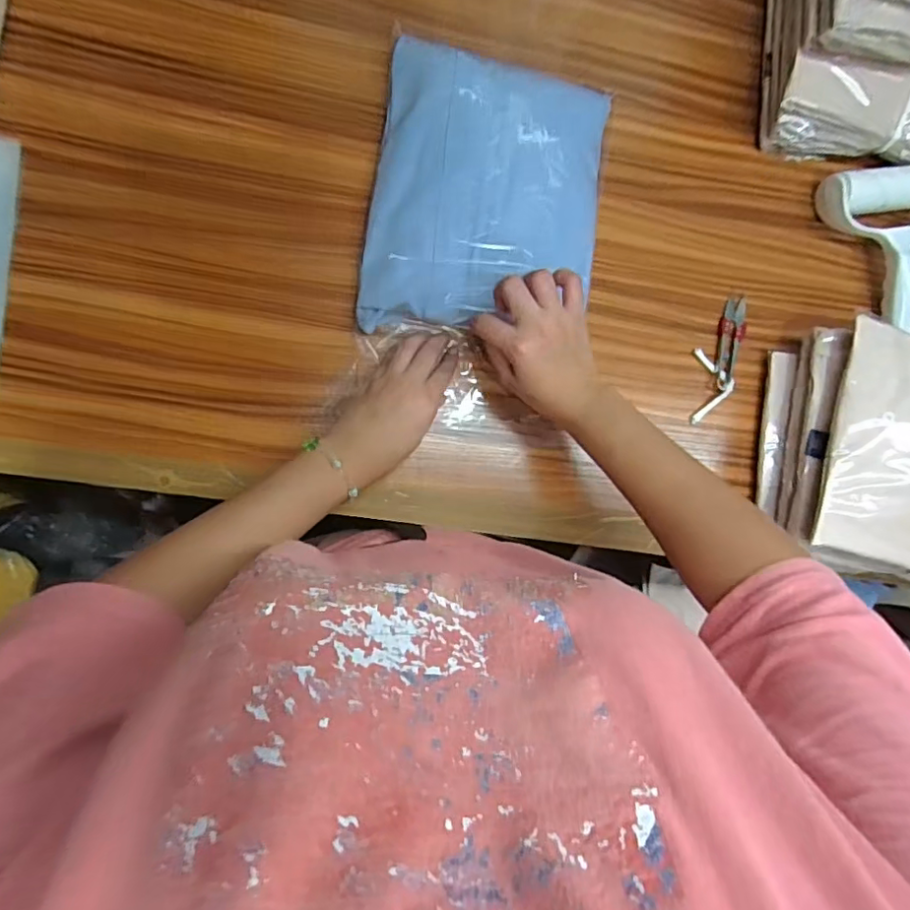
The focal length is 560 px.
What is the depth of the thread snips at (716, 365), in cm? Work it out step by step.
Edges: (726, 301), (704, 418)
Real size ≈ 11.7 cm
Apparent size = √((726 − 704)² + (418 − 301)²) = 119 px
Distance from the camera = focal length × real size ÷ apparent size = 560 × 11.7 ÷ 119 = 55.1 cm
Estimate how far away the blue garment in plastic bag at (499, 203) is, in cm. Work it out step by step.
Edges: (452, 47), (452, 332)
Real size ≈ 25.9 cm
Apparent size = 332 − 47 = 285 px
Distance from the camera = focal length × real size ÷ apparent size = 560 × 25.9 ÷ 285 = 50.9 cm
